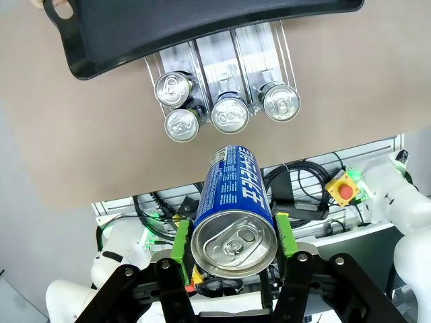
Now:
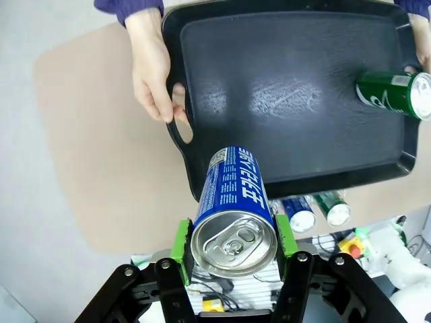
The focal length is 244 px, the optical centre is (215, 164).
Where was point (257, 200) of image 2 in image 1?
on the gripper
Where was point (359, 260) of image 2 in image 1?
[356, 206]
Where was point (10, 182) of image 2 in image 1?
[5, 173]
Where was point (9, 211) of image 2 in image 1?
[7, 204]
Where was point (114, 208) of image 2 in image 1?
[58, 152]
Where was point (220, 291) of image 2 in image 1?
hidden
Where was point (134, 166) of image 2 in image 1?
[69, 100]
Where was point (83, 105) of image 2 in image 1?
[26, 52]
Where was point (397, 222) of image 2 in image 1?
[397, 158]
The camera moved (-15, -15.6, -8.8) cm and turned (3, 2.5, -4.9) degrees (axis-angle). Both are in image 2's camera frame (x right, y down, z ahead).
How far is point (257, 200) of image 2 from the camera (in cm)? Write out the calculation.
Match in image 1: it moves with the camera, so can't triangulate
Estimated depth ≈ 14.2 cm
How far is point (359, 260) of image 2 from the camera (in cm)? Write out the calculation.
Match in image 1: (356, 206)
Lens distortion: too large to triangulate
Estimated depth ≈ 75.0 cm
